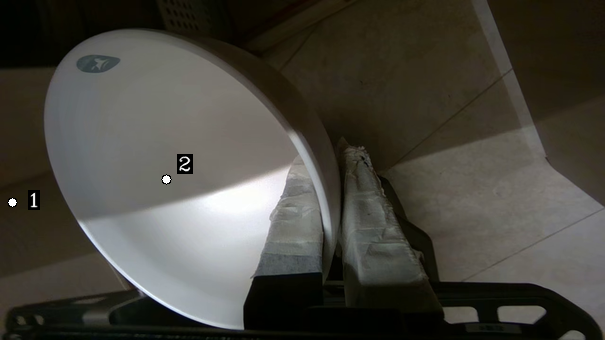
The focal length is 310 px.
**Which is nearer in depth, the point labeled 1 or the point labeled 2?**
the point labeled 2

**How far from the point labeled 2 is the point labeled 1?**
43.7 inches

